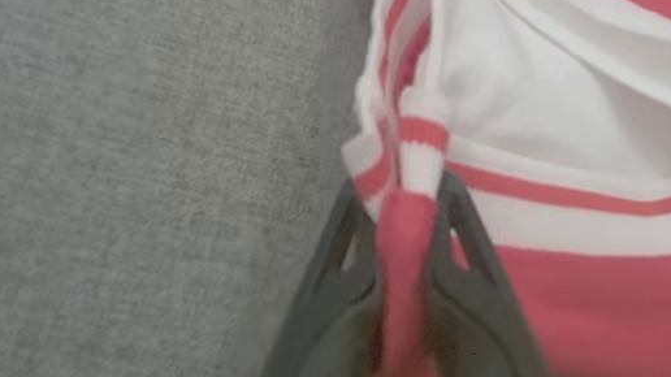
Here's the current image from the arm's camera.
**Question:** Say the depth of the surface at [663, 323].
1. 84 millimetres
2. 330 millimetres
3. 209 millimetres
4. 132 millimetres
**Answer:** 4

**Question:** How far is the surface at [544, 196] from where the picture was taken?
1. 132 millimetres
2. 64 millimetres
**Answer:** 1

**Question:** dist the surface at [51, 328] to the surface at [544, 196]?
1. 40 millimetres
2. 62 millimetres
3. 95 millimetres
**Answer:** 3

